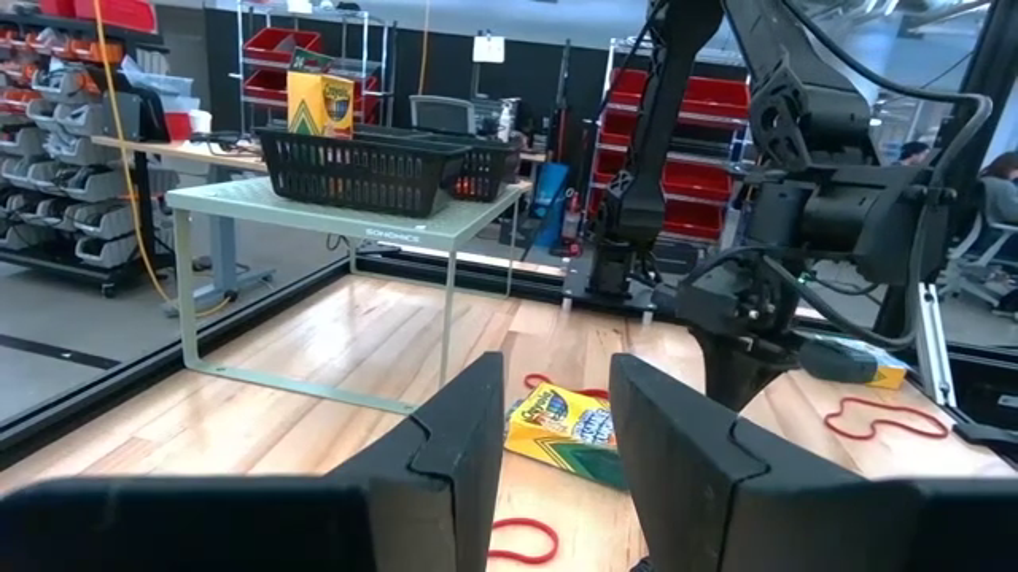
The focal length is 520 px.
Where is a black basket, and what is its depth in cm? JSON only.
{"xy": [390, 175], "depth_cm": 39.2}
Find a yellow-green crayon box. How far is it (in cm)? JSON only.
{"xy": [560, 431], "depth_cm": 37.7}
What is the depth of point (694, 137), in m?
3.71
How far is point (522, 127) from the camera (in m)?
3.73
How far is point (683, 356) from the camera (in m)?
0.59
